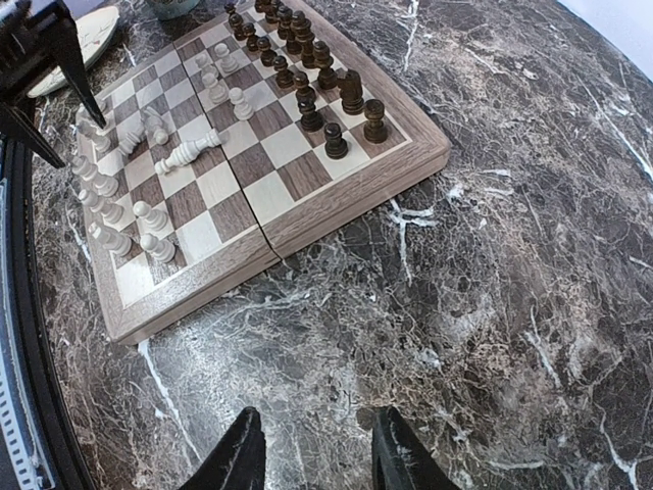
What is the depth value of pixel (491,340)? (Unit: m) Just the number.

0.206

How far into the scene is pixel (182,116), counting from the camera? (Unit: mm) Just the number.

281

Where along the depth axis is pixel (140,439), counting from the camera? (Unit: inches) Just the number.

8.7

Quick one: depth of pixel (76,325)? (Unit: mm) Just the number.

261

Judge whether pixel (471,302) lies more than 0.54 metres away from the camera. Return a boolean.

false

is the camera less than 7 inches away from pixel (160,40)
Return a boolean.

false

